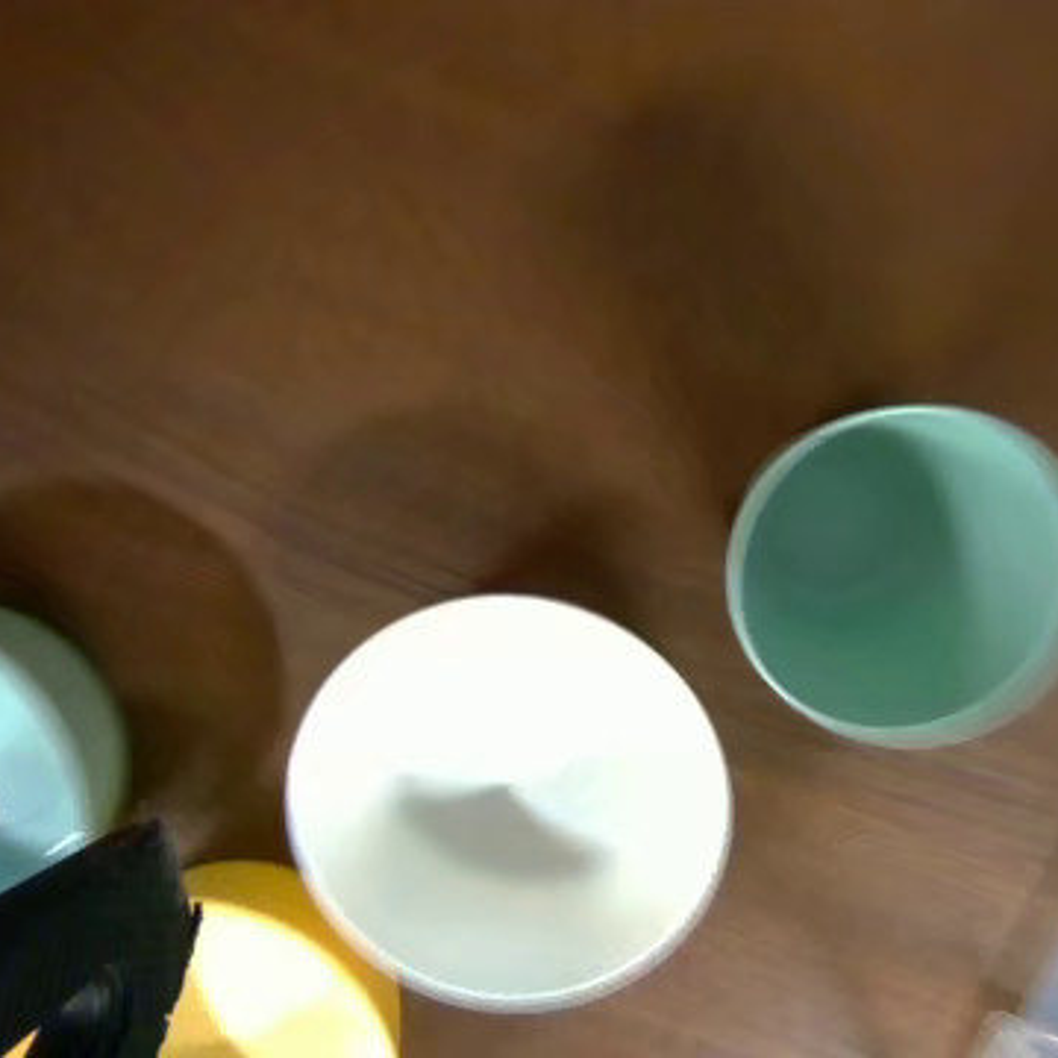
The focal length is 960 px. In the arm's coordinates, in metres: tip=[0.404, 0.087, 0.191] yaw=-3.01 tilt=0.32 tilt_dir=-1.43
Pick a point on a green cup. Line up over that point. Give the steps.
Green cup: pixel (915, 548)
Spot straight below the gripper: (651, 548)
Gap right in the picture ≈ 0.079 m
Gap up in the picture ≈ 0.004 m
Picture right, in the arm's axes = (cos(yaw), sin(yaw)) = (cos(-3.01), sin(-3.01)) = (-0.991, -0.131)
Picture up, in the arm's axes = (-sin(yaw), cos(yaw)) = (0.131, -0.991)
Move = gap right × picture right + gap up × picture up = 0.079 × (-0.991, -0.131) + 0.004 × (0.131, -0.991) = (-0.078, -0.014) m
New position = tip + move = (0.404, 0.087) + (-0.078, -0.014) = (0.326, 0.073) m
Length of the move = √((-0.078)² + (-0.014)²) = 0.079 m
Lined up already (within 0.02 m)? 0.079 ≥ 0.02, so no
